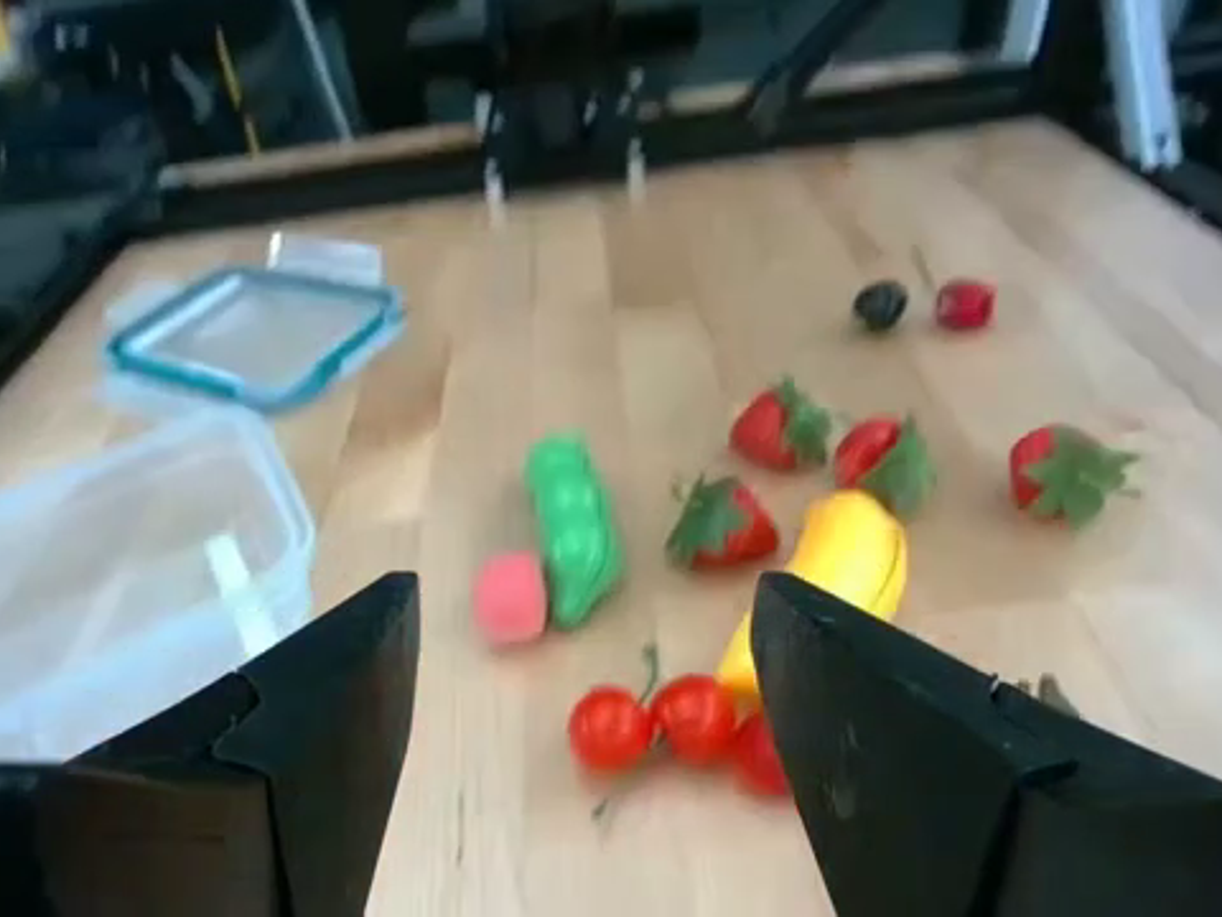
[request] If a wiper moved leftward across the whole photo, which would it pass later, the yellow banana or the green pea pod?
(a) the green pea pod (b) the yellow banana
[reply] (a) the green pea pod
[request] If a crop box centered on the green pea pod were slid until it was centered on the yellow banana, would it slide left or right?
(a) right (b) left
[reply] (a) right
